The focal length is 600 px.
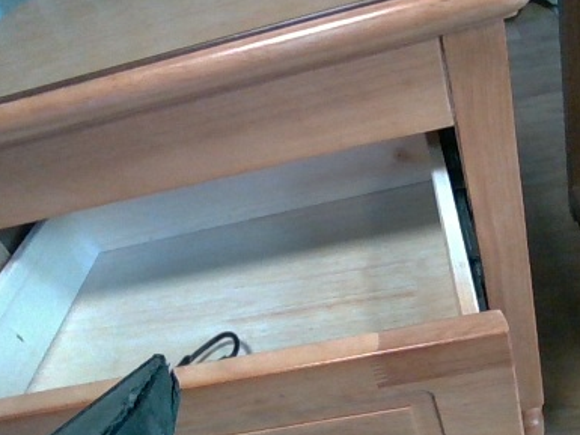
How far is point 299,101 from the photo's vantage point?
38.6 centimetres

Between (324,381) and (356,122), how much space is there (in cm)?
18.2

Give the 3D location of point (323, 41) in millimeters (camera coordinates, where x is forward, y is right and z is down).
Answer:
(352, 20, -102)

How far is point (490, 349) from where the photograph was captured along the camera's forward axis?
256 millimetres

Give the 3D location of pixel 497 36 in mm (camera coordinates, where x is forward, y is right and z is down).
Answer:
(350, 124, -108)

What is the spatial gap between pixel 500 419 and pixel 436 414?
0.107 feet

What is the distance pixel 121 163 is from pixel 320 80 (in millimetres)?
150

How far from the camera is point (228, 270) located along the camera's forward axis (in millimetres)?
522

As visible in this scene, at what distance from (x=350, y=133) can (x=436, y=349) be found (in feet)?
0.590

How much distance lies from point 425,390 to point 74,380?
30.6cm

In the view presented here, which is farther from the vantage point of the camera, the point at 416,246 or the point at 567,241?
the point at 567,241

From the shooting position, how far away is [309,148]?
0.405 meters

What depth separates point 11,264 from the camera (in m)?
0.509

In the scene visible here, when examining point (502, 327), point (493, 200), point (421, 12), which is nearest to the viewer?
point (502, 327)

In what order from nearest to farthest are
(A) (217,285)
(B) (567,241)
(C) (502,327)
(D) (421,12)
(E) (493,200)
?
1. (C) (502,327)
2. (D) (421,12)
3. (E) (493,200)
4. (A) (217,285)
5. (B) (567,241)

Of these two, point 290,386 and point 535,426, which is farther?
point 535,426

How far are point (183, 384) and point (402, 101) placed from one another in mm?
216

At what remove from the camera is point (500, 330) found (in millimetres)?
250

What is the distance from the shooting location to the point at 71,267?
0.570m

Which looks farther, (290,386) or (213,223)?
(213,223)

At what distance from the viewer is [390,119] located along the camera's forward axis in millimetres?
387

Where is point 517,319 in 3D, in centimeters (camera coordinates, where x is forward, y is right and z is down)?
(48.7, 19.2, 8.7)

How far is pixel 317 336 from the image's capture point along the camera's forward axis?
1.395 ft
